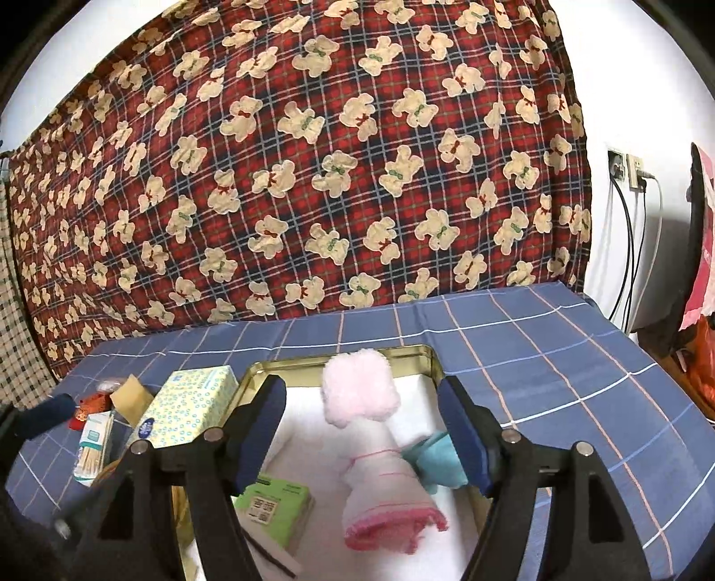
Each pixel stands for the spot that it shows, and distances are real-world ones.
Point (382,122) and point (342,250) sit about 22.1 centimeters from each other.
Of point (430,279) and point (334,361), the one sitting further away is point (430,279).
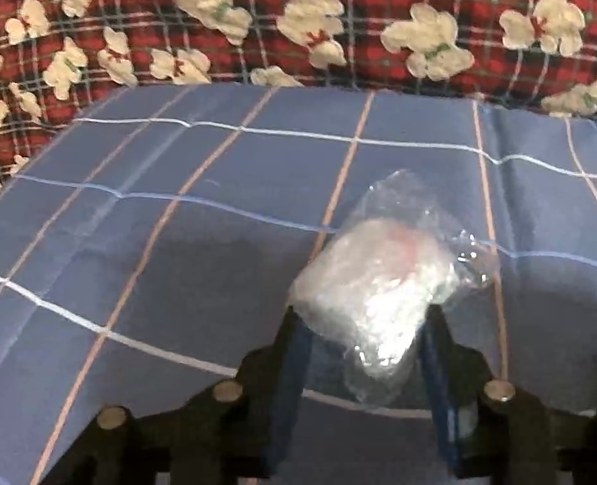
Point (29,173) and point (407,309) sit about 31.4 centimeters from each other.
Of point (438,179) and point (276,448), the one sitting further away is point (438,179).
